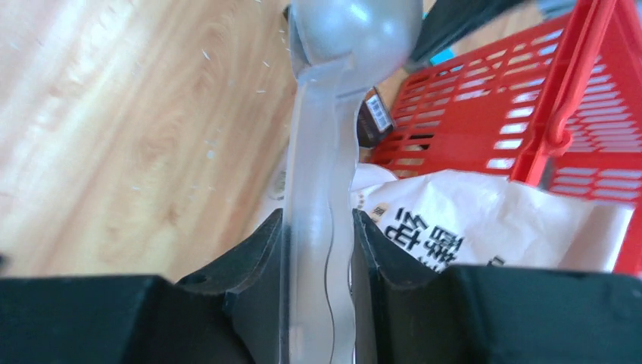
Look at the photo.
which one is more distant the surface at <543, 128> or the surface at <372, 233>
The surface at <543, 128> lies farther out.
Which one is more distant from the lens: the surface at <394, 187> or the surface at <65, 331>?
The surface at <394, 187>.
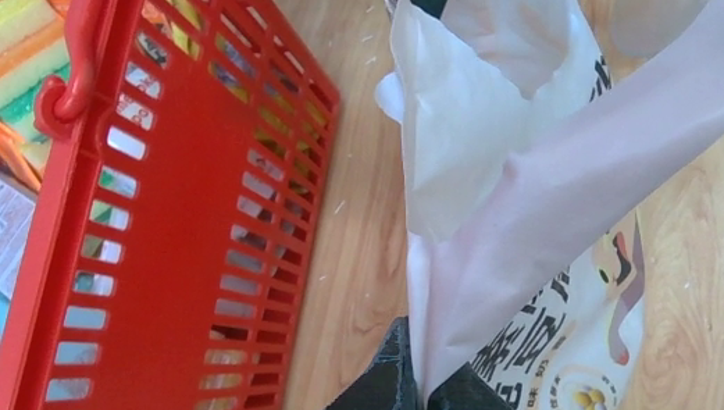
which one is more distant the surface at <701, 160> or the surface at <129, 270>
The surface at <701, 160> lies farther out.
Which one is more distant from the lens: the surface at <38, 34> or the surface at <0, 191>?
The surface at <0, 191>.
